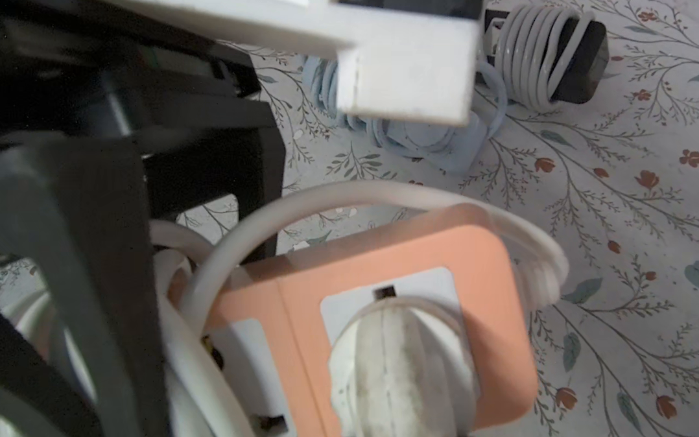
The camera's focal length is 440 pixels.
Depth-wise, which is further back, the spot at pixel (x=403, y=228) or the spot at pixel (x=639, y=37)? My answer is the spot at pixel (x=639, y=37).
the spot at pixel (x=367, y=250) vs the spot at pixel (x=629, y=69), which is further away The spot at pixel (x=629, y=69) sits farther back.
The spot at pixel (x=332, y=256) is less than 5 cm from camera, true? No
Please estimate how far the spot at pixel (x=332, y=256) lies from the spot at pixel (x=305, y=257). About 0.9 cm, straight-line.
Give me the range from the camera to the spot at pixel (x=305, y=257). That's 12.0 cm.
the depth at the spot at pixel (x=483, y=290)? Roughly 10.5 cm from the viewpoint.
